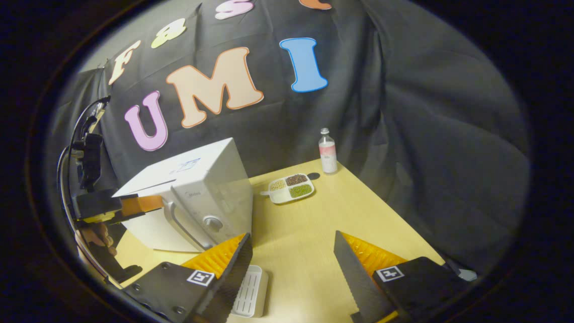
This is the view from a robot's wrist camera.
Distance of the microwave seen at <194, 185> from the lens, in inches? Depth: 9.8 inches.
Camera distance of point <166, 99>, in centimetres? Looks like 49.5 centimetres.
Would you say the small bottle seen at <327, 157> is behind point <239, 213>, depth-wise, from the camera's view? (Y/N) Y
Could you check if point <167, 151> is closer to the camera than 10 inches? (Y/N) N
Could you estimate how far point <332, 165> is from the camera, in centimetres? Point <332, 165> sits about 56.1 centimetres away.
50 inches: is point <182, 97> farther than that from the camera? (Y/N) N
